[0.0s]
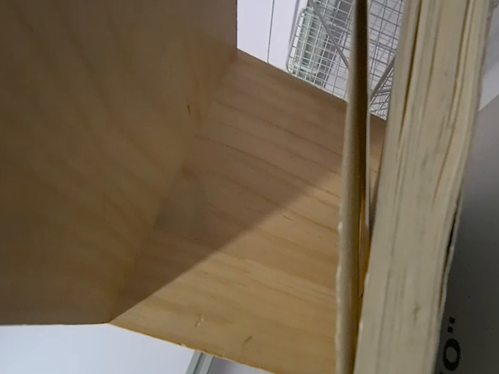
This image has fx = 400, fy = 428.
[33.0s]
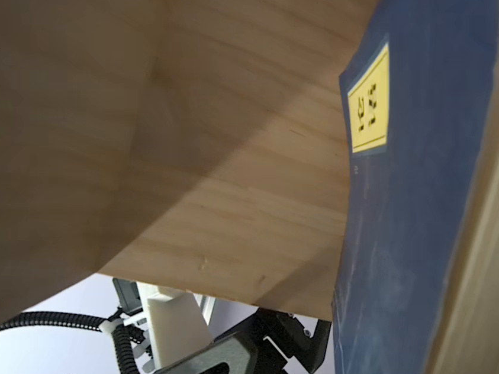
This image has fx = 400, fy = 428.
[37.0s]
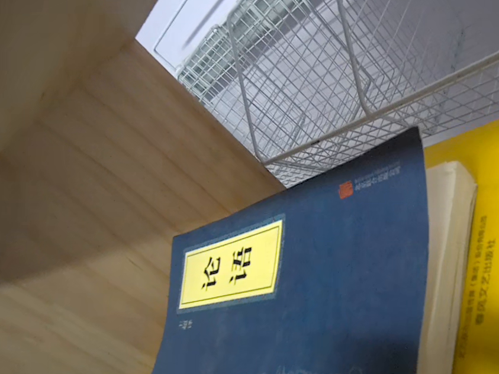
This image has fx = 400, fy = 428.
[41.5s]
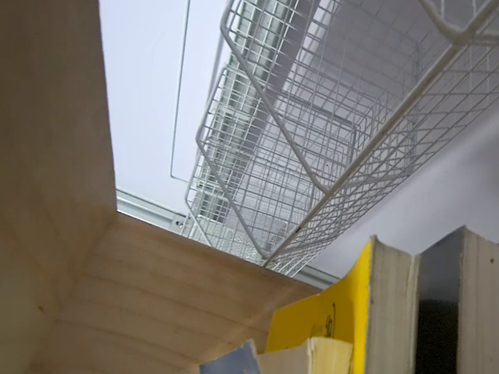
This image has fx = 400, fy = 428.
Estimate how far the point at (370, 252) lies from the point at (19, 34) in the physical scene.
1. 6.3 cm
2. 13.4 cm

2

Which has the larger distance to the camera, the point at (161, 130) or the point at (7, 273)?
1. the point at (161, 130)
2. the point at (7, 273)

1

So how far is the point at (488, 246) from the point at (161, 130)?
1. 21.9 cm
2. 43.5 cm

2

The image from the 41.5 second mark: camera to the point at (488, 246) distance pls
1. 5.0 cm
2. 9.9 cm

2

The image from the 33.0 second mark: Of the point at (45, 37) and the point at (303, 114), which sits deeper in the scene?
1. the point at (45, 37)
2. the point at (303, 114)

2

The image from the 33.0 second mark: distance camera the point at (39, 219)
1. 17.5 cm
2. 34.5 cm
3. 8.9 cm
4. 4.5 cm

1

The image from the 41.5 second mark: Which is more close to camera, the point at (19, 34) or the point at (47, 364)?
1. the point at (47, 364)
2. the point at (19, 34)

2

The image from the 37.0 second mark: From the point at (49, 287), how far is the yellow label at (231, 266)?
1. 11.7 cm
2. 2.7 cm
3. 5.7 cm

1

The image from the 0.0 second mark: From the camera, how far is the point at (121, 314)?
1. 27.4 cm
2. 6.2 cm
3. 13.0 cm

1

